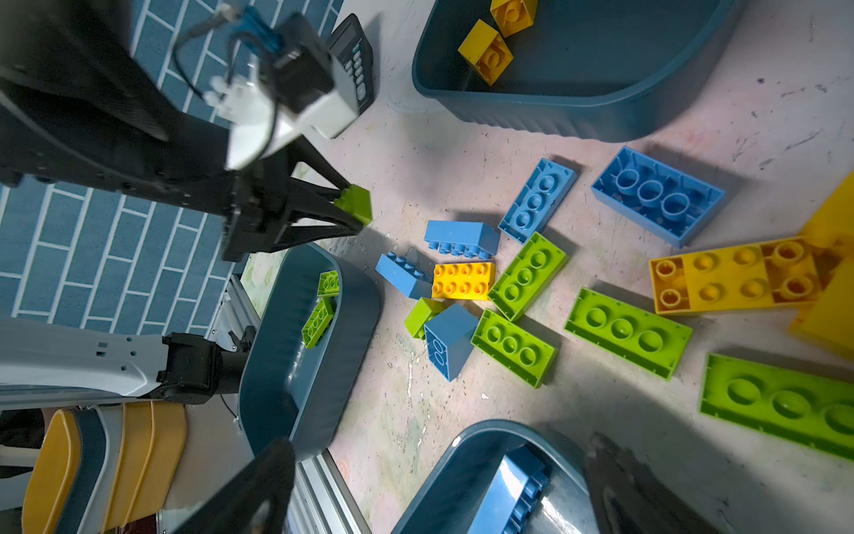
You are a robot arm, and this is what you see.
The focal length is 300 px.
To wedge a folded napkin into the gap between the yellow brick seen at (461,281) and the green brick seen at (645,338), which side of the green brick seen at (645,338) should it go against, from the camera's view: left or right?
left
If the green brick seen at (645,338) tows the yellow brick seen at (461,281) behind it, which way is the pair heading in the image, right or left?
right
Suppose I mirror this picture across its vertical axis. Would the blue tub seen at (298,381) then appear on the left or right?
right
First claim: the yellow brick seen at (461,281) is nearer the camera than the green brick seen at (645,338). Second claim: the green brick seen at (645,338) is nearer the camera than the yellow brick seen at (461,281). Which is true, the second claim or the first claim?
the second claim
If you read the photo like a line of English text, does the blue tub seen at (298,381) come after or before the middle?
before
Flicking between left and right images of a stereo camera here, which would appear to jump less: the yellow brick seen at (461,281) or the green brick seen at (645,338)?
the yellow brick
